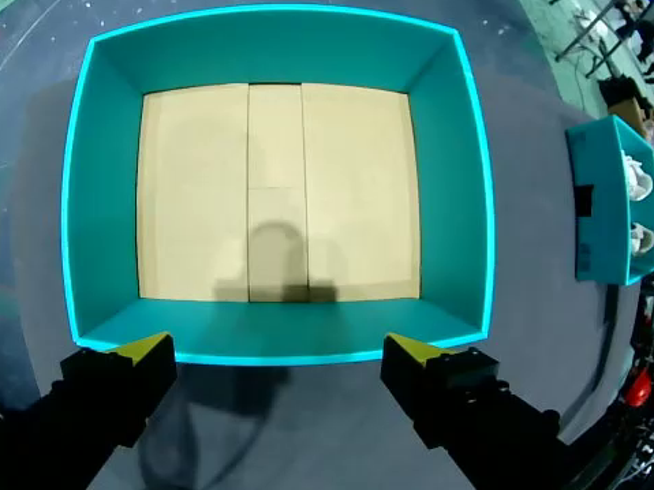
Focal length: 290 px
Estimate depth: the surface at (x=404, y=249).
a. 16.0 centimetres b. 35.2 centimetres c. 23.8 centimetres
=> b
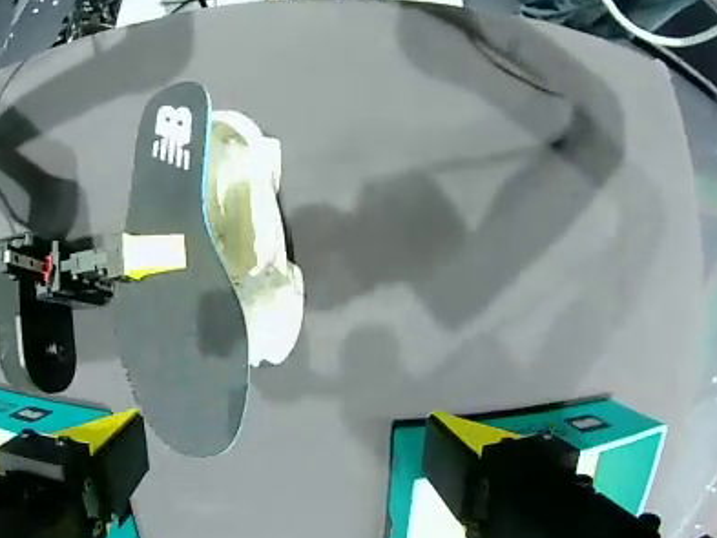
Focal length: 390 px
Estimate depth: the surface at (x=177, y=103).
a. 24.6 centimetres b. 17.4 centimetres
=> a
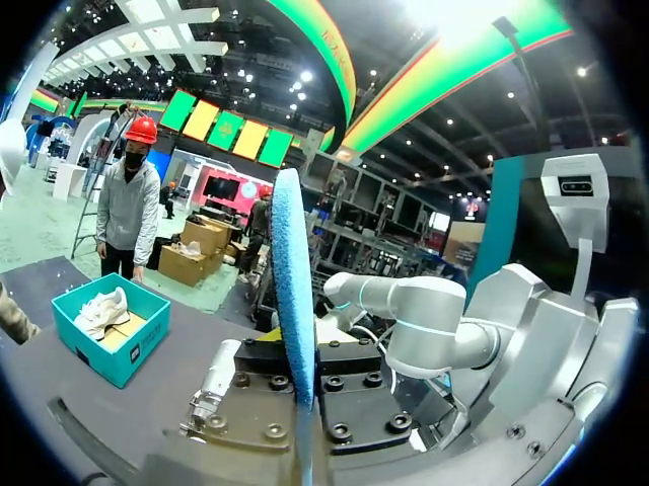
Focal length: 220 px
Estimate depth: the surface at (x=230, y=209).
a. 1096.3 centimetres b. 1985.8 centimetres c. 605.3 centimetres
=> c
